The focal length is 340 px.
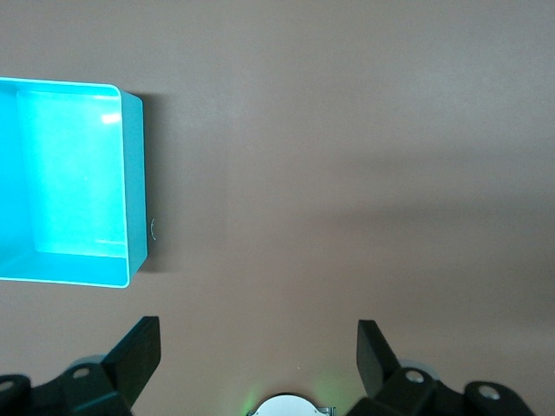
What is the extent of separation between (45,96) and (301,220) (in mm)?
509

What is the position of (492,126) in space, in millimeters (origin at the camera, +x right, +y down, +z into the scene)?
(379, -151, 594)

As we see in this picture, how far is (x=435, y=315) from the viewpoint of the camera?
0.68m

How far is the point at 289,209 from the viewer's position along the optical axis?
0.63m

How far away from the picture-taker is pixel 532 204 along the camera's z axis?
62.4cm

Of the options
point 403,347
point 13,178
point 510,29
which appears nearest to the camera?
point 510,29

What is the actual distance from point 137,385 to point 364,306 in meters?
0.60

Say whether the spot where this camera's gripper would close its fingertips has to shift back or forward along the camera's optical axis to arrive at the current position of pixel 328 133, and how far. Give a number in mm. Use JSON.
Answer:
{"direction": "forward", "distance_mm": 436}

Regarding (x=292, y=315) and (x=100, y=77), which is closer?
(x=100, y=77)

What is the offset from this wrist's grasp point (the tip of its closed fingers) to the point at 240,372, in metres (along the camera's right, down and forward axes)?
(-0.074, 0.278, 0.545)

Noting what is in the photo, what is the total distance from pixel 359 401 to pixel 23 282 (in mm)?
798

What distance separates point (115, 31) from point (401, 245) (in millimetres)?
639

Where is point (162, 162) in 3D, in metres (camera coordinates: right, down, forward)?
(-0.215, -0.090, 0.614)

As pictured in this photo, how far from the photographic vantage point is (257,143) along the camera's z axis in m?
0.60

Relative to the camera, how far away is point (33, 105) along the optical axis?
0.59 m

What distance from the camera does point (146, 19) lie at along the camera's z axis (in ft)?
1.84

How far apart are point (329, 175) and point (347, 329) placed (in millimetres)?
319

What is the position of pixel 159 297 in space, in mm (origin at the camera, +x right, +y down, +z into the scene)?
(-244, 173, 674)

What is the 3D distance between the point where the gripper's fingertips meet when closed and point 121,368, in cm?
6.6

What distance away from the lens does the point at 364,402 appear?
89mm

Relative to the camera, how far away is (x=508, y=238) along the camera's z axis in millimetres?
639

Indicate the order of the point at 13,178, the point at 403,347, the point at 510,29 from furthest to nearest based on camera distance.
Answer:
the point at 403,347
the point at 13,178
the point at 510,29

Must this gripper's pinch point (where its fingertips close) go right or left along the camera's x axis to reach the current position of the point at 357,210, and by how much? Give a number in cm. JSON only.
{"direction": "right", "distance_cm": 15.5}

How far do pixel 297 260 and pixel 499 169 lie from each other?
0.41 meters

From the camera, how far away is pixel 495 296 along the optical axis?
2.183 ft
